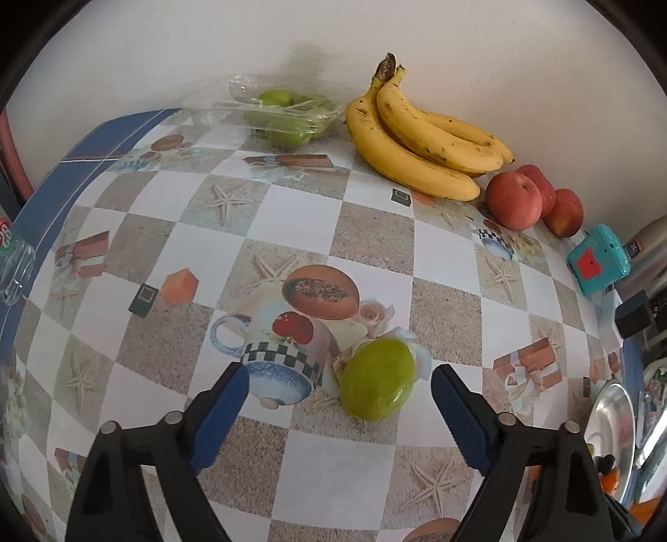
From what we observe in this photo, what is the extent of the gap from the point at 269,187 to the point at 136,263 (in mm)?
134

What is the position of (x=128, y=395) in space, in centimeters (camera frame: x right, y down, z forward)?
(-13.9, 6.8, 11.7)

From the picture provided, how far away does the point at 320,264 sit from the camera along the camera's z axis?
0.184 meters

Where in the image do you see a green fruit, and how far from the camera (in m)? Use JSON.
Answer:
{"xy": [378, 379], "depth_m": 0.122}

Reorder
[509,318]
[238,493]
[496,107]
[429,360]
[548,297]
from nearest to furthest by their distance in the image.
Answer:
[238,493] → [429,360] → [509,318] → [548,297] → [496,107]

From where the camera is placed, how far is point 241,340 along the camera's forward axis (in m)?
0.152

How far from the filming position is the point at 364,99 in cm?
21.6

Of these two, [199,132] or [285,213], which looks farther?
[199,132]

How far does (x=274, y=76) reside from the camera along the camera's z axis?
10.26 inches

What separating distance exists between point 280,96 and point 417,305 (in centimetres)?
30.8

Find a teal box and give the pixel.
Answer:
(600, 259)

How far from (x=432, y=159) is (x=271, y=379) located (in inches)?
9.69

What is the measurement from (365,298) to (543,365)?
0.186 metres

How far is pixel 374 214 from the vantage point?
21.5 cm

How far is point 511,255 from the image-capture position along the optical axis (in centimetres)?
23.0

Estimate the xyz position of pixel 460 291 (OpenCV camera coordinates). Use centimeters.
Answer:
(10.1, -0.2, 19.4)

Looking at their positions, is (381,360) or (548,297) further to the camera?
(548,297)

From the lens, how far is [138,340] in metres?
0.136

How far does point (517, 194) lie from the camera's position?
21.6cm
